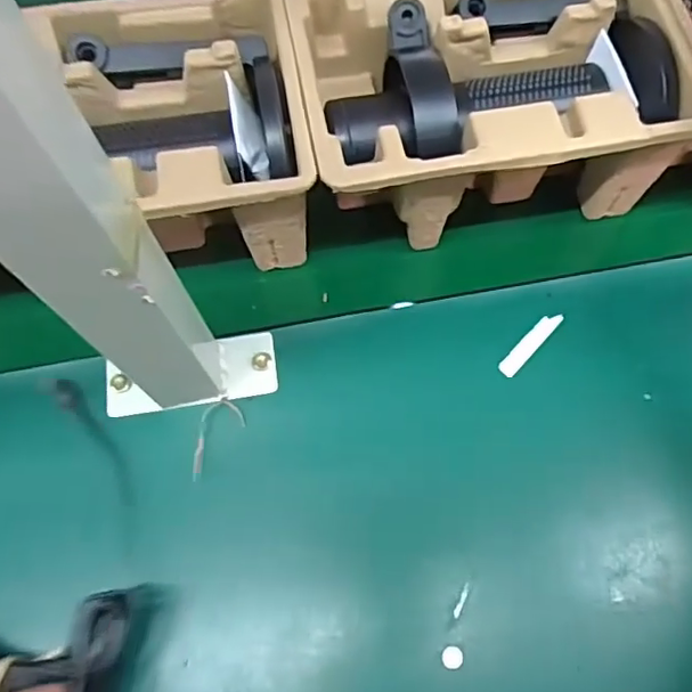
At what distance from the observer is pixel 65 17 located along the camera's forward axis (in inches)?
14.66

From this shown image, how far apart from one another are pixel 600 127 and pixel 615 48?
2.99 inches

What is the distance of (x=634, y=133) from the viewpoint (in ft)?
1.10

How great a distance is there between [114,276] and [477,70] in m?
0.27

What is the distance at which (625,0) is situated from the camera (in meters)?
0.39

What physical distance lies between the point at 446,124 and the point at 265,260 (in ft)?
0.46

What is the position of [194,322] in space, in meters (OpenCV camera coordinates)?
(-0.079, -0.013, 0.348)

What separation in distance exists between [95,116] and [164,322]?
157 millimetres

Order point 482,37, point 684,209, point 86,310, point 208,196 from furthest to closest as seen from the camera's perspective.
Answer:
point 684,209 → point 482,37 → point 208,196 → point 86,310

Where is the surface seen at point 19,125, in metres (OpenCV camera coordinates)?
(-0.082, -0.056, 0.169)

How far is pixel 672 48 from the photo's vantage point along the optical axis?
362mm

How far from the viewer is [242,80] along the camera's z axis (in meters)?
0.38

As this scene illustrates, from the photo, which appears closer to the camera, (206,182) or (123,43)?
(206,182)

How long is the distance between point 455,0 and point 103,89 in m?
0.21

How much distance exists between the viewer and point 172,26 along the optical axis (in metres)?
0.38

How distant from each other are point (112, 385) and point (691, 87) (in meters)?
0.38

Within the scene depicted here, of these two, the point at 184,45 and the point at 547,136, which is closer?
the point at 547,136

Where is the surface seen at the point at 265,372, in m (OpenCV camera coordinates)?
(-0.049, 0.016, 0.400)

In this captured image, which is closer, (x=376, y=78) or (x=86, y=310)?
(x=86, y=310)

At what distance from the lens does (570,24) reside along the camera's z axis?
0.38 meters

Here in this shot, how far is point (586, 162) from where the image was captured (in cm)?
41.8

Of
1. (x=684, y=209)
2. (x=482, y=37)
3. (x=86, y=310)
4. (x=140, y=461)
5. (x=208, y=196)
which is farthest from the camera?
(x=684, y=209)

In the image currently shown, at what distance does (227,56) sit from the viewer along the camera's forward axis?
363mm
